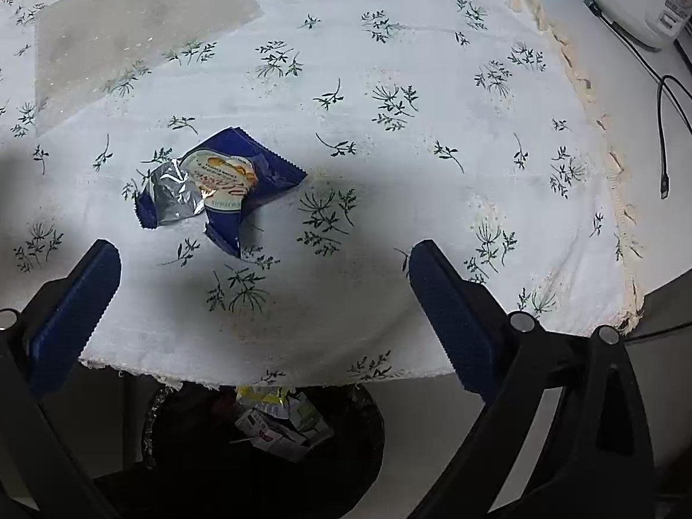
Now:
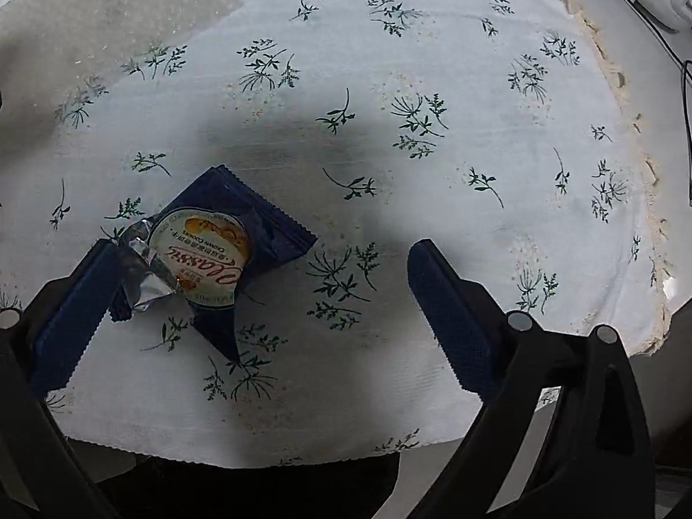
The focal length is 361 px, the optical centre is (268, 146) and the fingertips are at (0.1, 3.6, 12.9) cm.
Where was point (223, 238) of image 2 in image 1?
[236, 171]
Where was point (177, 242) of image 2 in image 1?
[201, 169]
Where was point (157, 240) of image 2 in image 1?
[186, 166]
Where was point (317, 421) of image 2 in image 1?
[301, 334]
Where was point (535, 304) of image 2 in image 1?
[495, 255]
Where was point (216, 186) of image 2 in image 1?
[233, 139]
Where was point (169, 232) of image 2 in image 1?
[195, 162]
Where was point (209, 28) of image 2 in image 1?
[235, 30]
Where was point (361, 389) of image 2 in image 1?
[340, 309]
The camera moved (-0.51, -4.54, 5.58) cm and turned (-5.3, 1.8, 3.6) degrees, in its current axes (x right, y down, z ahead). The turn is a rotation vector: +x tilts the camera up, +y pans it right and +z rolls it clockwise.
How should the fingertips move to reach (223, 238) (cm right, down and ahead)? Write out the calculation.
Match in image 1: (236, 171)
Lens distortion: small
Without the rotation = (236, 171) rotated by (5.3, -1.8, -3.6) degrees = (225, 140)
Parallax in y = 140 − 238 = -98 px
Pixels from centre = 140 − 146 = -6 px
Depth = (focal length × move down − pixels from centre × move ahead) ÷ parallax = (361 × (-4.54) − (-6) × 5.58) ÷ (-98) = (-1638.94 − (-33.48)) ÷ (-98) = -1605.46 ÷ (-98) = 16.4 cm
Right of the camera = (x − centre x) × depth ÷ focal length = (223 − 268) × 16.4 ÷ 361 = -2.0 cm
Down from the camera = (y − centre y) × depth ÷ focal length = (238 − 146) × 16.4 ÷ 361 = 4.2 cm
From the fingertips = (right, down, depth) − fingertips = (-2.0, 4.2, 16.4) − (0.1, 3.6, 12.9) = (-2.1, 0.6, 3.5) cm
If I closed now, would that point be between the fingertips? no
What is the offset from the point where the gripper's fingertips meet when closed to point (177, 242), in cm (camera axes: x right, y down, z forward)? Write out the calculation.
Match in image 1: (201, 169)
Lens distortion: small
Without the rotation = (201, 169) rotated by (5.3, -1.8, -3.6) degrees = (190, 140)
Parallax in y = 140 − 242 = -102 px
Pixels from centre = 140 − 146 = -6 px
Depth = (focal length × move down − pixels from centre × move ahead) ÷ parallax = (361 × (-4.54) − (-6) × 5.58) ÷ (-102) = (-1638.94 − (-33.48)) ÷ (-102) = -1605.46 ÷ (-102) = 15.7 cm
Right of the camera ≈ -4.2 cm
Down from the camera ≈ 4.4 cm
From the fingertips = (right, down, depth) − fingertips = (-4.2, 4.4, 15.7) − (0.1, 3.6, 12.9) = (-4.3, 0.8, 2.8) cm
If I closed now, would that point be between the fingertips? no
